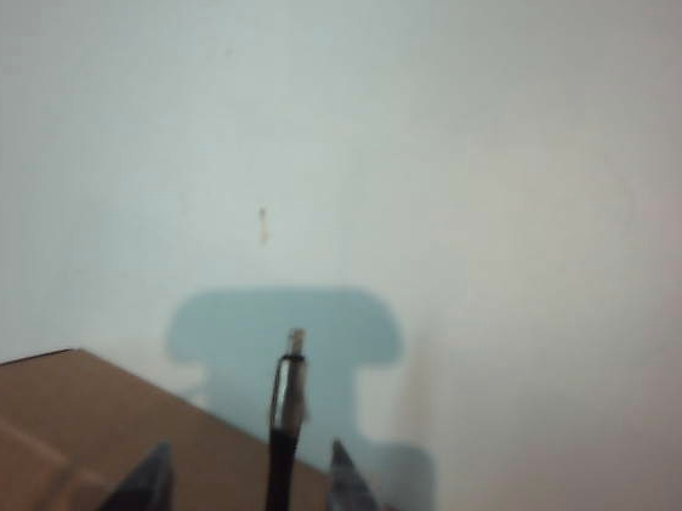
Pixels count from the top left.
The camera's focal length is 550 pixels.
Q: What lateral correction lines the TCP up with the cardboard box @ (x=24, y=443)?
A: 6.9 cm left
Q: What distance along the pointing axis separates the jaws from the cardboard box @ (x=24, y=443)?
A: ~4.2 cm
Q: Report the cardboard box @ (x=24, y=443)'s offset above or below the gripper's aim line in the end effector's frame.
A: 4.4 cm down
